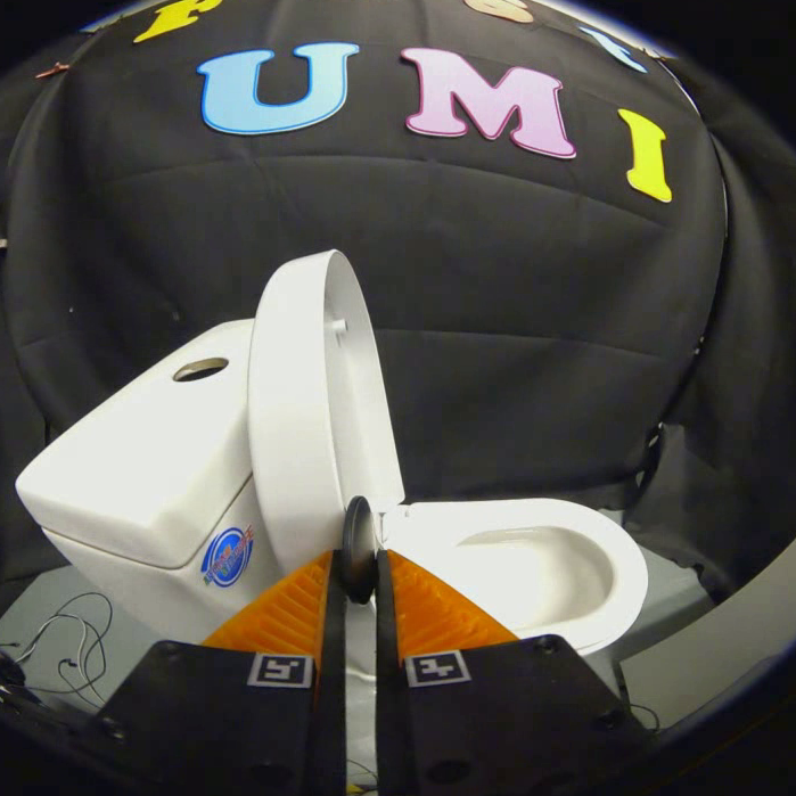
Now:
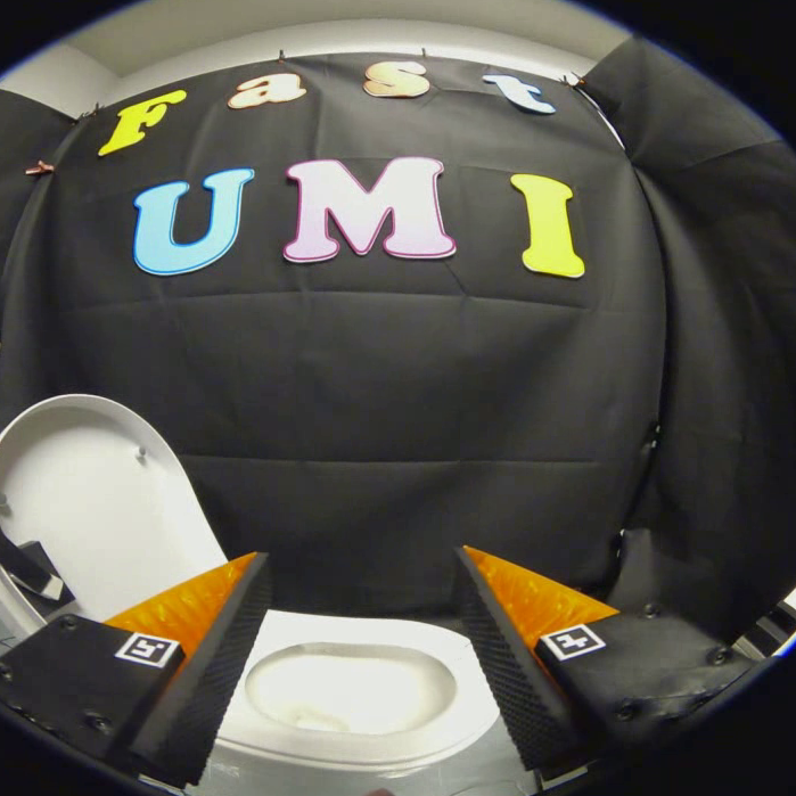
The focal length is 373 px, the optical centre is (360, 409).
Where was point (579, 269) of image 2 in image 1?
[667, 196]
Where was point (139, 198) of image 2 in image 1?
[204, 66]
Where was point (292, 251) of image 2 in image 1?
[415, 122]
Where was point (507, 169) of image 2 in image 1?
[614, 102]
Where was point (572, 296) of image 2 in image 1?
[661, 216]
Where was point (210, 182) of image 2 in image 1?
[302, 51]
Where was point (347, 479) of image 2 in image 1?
[462, 355]
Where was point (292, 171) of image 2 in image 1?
[406, 53]
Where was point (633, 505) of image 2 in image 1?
[672, 402]
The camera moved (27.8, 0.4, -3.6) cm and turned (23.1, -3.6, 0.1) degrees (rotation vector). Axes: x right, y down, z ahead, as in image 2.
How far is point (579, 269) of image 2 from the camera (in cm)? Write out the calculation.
Same point in image 1: (667, 196)
Lens distortion: too large to triangulate
Depth ≈ 67.6 cm
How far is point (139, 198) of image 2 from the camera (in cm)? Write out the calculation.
Same point in image 1: (204, 66)
Lens distortion: too large to triangulate
Depth ≈ 68.7 cm
